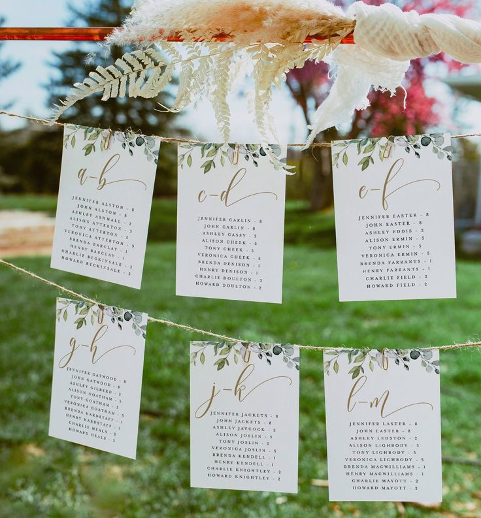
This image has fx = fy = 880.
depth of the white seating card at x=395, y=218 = 951 millimeters
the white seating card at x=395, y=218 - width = 127 millimeters
